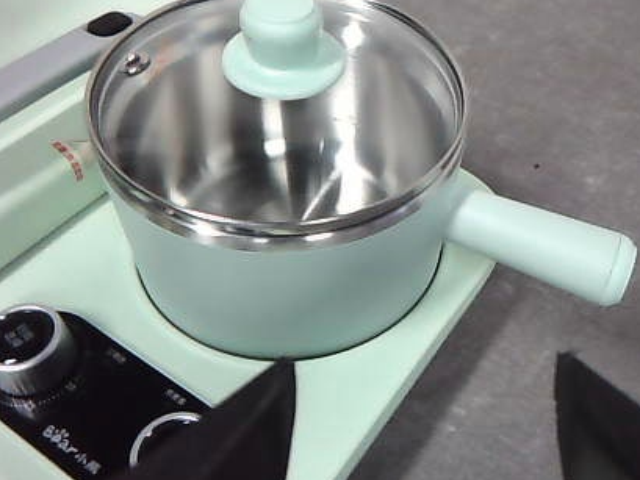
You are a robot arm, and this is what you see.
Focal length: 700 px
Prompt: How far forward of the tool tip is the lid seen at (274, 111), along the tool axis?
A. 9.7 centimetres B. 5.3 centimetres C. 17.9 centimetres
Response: C

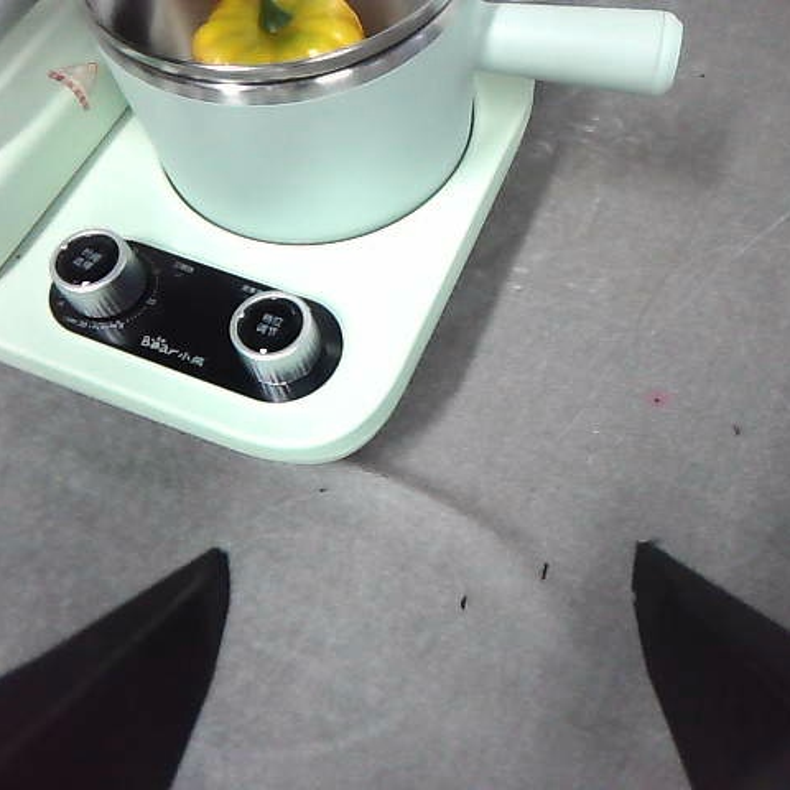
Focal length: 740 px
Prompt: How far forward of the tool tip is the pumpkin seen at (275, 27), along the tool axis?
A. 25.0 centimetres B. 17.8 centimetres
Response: A

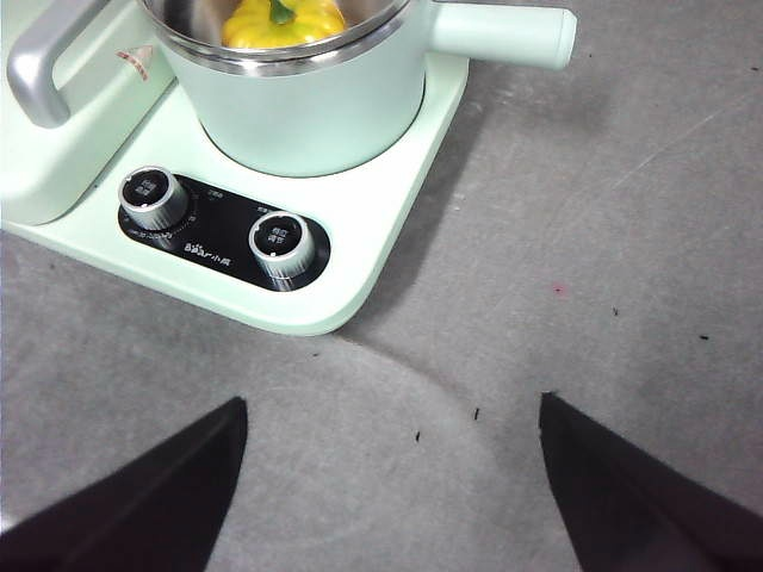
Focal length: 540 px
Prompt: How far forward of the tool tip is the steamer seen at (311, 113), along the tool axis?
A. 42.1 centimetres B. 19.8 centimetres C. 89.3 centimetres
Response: B

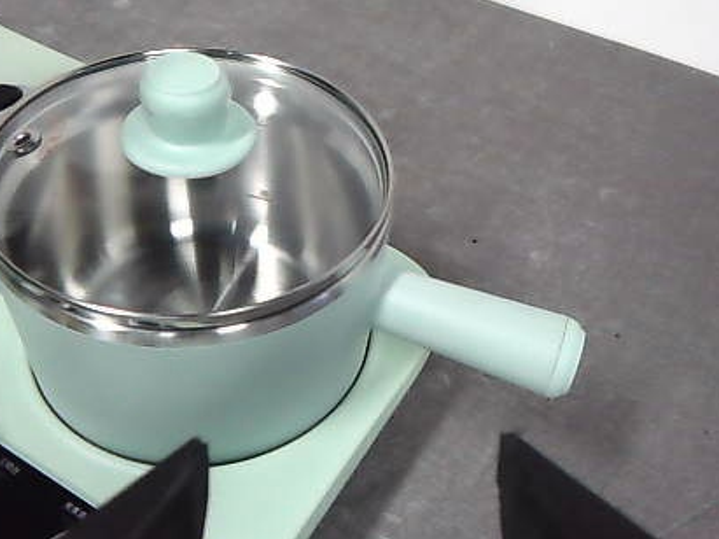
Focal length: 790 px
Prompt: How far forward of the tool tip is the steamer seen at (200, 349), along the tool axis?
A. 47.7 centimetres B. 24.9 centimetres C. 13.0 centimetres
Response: C

